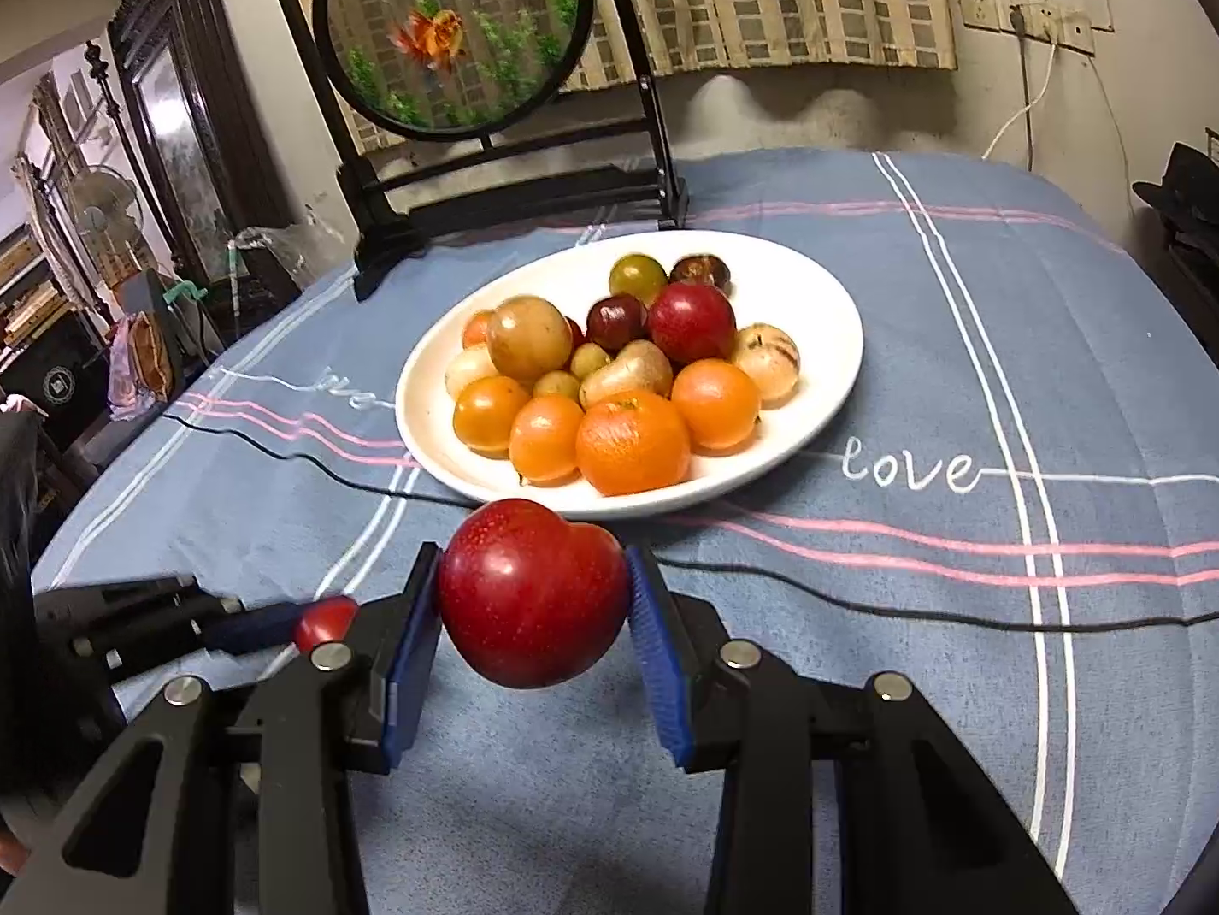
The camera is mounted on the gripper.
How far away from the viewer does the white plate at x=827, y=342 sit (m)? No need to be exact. roughly 0.23 metres
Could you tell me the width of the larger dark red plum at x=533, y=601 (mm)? roughly 41 millimetres
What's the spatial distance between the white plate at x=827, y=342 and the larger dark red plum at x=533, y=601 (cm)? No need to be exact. roughly 21 centimetres
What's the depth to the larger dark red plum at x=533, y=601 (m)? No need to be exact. roughly 0.10 metres
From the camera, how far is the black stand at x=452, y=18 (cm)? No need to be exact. roughly 39 centimetres
